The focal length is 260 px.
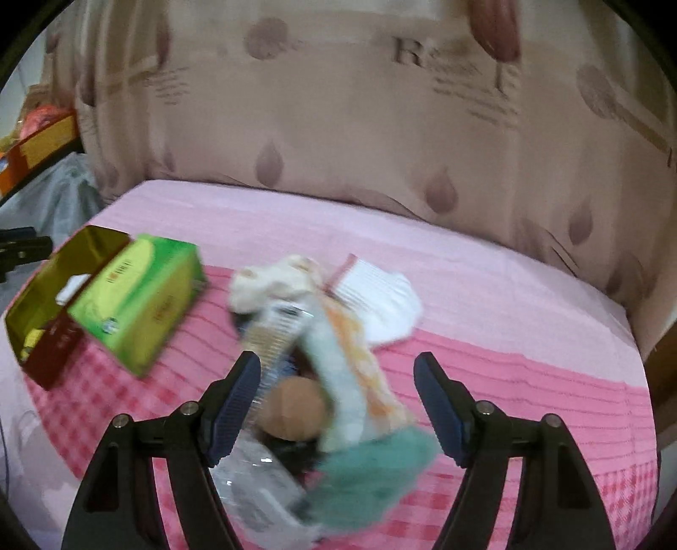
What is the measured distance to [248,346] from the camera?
0.18m

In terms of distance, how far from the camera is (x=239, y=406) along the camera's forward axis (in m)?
0.08

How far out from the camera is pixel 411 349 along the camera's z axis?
0.765ft

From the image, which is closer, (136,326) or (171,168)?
(136,326)

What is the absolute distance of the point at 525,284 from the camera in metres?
0.31

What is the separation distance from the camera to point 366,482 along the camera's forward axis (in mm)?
109

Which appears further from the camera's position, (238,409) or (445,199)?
(445,199)

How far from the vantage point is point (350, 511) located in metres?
0.10

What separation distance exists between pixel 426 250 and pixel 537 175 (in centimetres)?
21.5

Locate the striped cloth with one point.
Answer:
(360, 368)

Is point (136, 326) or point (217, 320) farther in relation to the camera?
point (217, 320)

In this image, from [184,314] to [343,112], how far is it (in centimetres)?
33.9

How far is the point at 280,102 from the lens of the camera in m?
0.33

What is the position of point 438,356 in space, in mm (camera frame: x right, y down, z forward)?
(95, 66, 227)

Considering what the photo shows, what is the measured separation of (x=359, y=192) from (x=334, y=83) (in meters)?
0.18

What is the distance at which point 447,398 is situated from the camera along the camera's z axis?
7.7cm

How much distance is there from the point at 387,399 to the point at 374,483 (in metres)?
0.06

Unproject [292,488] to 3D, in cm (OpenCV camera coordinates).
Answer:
(-2.9, 12.8, 12.8)
